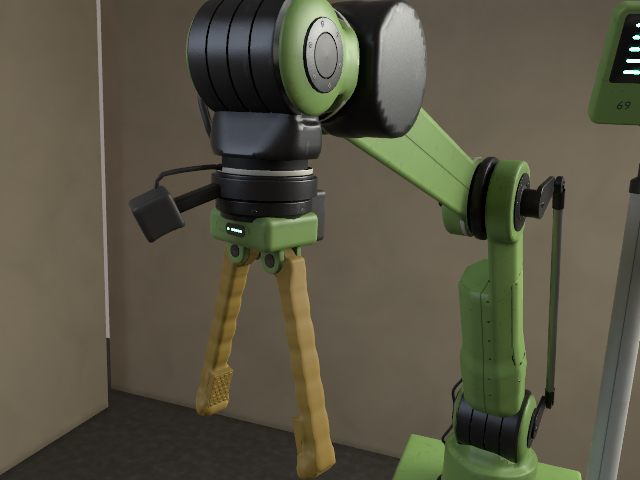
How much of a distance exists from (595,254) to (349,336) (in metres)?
1.275

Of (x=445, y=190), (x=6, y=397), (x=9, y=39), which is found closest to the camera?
(x=445, y=190)

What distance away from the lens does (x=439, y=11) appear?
2.617 metres

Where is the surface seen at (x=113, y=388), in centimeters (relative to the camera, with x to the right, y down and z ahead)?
(-134.9, 97.0, 370.0)

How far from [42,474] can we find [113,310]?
1071mm

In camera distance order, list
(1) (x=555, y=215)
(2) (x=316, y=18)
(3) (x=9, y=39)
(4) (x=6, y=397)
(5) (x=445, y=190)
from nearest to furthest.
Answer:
(2) (x=316, y=18), (5) (x=445, y=190), (1) (x=555, y=215), (3) (x=9, y=39), (4) (x=6, y=397)

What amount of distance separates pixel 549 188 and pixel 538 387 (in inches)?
86.51

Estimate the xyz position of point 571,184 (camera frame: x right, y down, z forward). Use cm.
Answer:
(113.0, -24.9, 254.5)

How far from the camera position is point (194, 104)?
3144mm

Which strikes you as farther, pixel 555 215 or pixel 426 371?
pixel 426 371

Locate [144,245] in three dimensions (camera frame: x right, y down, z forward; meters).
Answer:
(-1.061, 0.033, 3.422)

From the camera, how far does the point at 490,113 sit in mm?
2614

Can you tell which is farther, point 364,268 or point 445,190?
point 364,268

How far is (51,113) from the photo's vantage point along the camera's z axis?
282.0 centimetres

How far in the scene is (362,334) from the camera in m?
3.022

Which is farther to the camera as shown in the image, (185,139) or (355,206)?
(185,139)

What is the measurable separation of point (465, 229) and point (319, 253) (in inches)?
87.55

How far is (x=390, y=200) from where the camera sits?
2.847m

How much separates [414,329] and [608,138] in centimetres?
126.9

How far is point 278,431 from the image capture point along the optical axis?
10.771ft

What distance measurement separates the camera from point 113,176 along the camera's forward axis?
3417 mm

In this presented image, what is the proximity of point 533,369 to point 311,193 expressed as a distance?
2679 mm

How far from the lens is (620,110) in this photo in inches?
35.70
